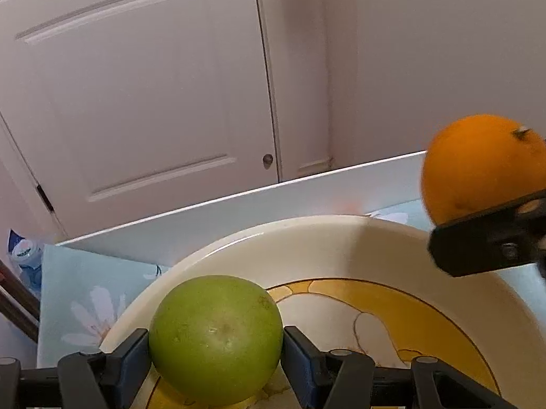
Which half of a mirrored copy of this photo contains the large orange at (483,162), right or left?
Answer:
left
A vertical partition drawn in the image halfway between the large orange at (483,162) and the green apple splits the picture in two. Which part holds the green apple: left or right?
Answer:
left
